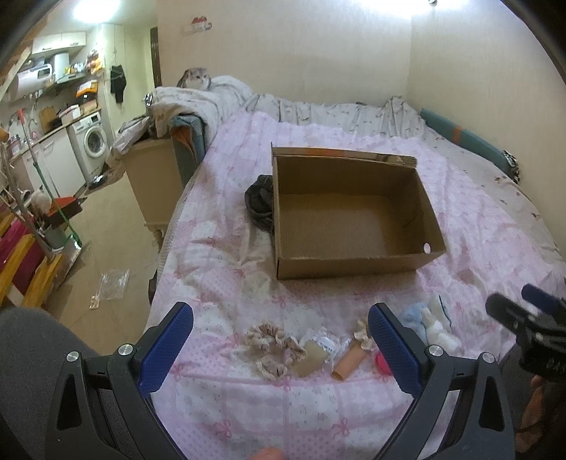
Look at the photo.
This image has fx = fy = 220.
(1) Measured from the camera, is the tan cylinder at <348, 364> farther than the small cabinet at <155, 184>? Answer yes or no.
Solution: No
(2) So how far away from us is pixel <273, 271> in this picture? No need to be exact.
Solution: Around 36 cm
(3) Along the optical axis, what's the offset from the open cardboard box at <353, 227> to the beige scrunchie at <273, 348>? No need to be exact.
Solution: Around -17 cm
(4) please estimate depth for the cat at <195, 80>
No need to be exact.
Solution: Around 83 cm
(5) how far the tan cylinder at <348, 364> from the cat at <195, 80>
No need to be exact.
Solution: Around 126 cm
